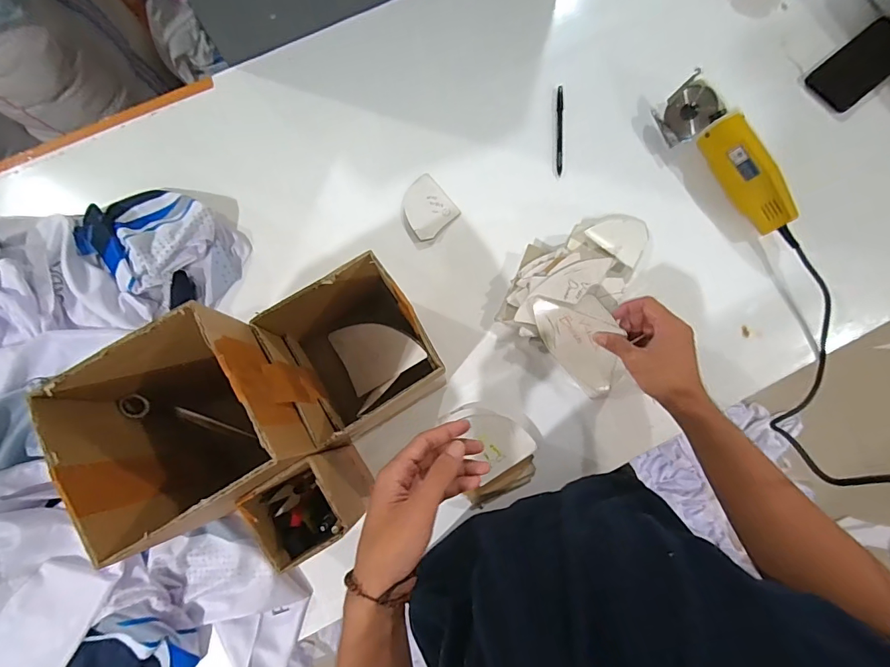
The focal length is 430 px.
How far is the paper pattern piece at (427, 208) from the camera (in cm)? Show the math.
Opposite edges: (407, 188), (443, 229)
Actual size across the view ~ 8.0 cm
Size in the image = sqrt((443 - 407)**2 + (229 - 188)**2) = 55 px
Distance = focal length * actual size / size in the image = 430 * 8.0 / 55 = 62.5 cm
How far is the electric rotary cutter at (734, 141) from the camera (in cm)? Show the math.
Opposite edges: (671, 95), (792, 221)
Actual size across the view ~ 24.8 cm
Size in the image = sqrt((792 - 671)**2 + (221 - 95)**2) = 175 px
Distance = focal length * actual size / size in the image = 430 * 24.8 / 175 = 60.9 cm
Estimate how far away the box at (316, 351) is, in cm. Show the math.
Opposite edges: (309, 284), (395, 416)
Actual size across the view ~ 18.7 cm
Size in the image = sqrt((395 - 309)**2 + (416 - 284)**2) = 158 px
Distance = focal length * actual size / size in the image = 430 * 18.7 / 158 = 50.9 cm
